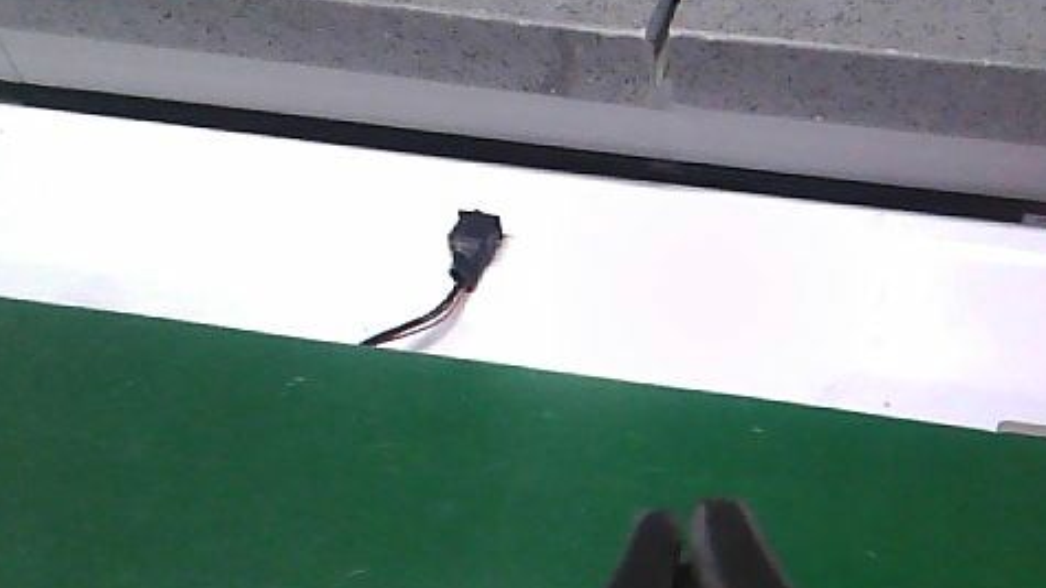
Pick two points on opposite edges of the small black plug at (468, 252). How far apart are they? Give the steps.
True span: about 3.6 cm
Edges: (456, 280), (486, 214)
Apparent span = sqrt((486 - 456)^2 + (280 - 214)^2) = 72 px
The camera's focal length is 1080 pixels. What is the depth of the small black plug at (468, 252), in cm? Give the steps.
Distance = focal length * true span / apparent span = 1080 * 3.6 / 72 = 54.0 cm
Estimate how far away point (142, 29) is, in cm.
53.1
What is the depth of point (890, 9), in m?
0.478
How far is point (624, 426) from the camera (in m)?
0.362
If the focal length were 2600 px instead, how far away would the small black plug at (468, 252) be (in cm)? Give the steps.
Distance = focal length * true span / apparent span = 2600 * 3.6 / 72 = 130.0 cm
